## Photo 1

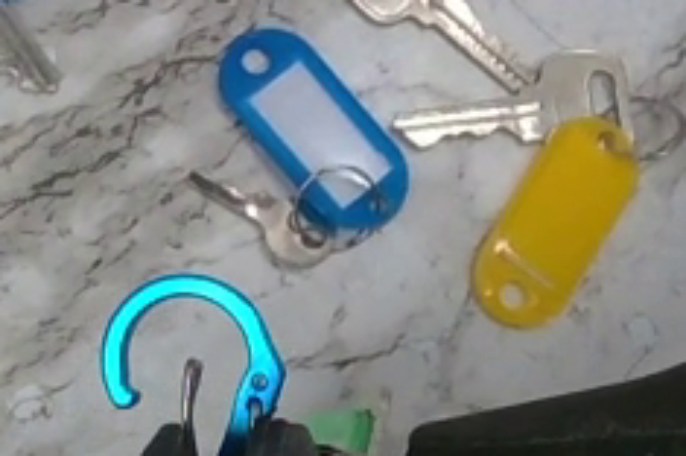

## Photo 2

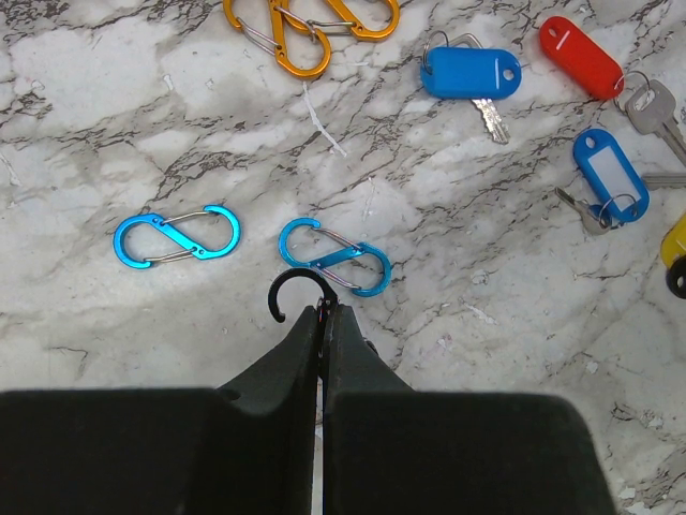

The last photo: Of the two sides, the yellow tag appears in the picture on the right.
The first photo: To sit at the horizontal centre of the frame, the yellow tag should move left.
